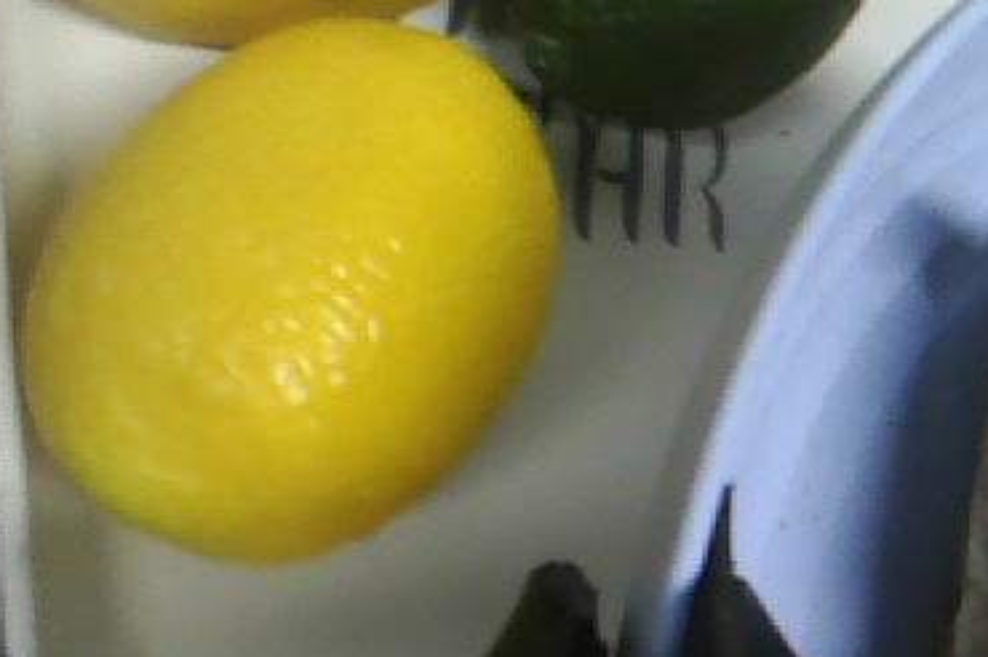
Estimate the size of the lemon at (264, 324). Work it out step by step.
Physical size ≈ 7.0 cm
Opposite edges: (93, 496), (503, 86)
Size in the image = √((503 − 93)² + (496 − 86)²) = 580 px
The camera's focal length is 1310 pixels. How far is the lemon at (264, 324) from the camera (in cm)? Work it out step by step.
Depth = focal length × physical size / size in the image = 1310 × 7.0 / 580 = 15.8 cm
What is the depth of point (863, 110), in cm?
12.3
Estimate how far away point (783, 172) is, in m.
0.274
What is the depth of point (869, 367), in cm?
16.3
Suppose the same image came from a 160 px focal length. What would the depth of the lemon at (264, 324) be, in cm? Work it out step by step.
Depth = focal length × physical size / size in the image = 160 × 7.0 / 580 = 1.9 cm
